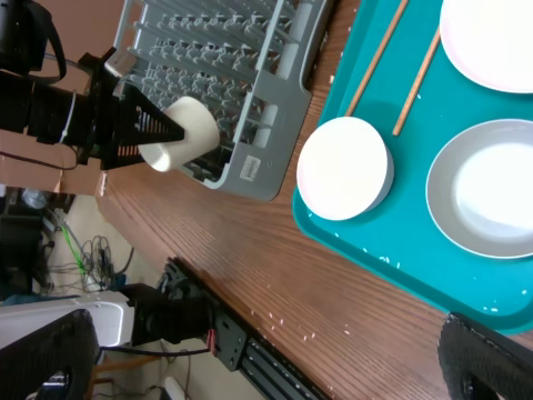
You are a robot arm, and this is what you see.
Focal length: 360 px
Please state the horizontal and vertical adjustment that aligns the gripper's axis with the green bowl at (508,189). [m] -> 0.227 metres to the right; 0.061 metres down
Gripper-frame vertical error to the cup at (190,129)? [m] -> 0.038 metres down
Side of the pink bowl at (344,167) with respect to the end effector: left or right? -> right
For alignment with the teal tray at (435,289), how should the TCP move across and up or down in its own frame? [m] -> 0.176 metres to the right; 0.171 metres down
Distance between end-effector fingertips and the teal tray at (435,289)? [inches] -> approximately 13.2 inches
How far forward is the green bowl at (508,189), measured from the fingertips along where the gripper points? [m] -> approximately 0.240 metres
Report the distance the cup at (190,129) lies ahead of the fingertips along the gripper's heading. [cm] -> approximately 37.3 centimetres
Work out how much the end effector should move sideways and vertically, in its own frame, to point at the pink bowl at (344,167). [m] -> 0.094 metres to the right; 0.076 metres down
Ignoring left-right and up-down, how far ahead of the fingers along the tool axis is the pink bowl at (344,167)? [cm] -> approximately 34.2 centimetres
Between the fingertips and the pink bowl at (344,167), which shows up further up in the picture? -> the pink bowl at (344,167)
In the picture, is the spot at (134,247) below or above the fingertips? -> above
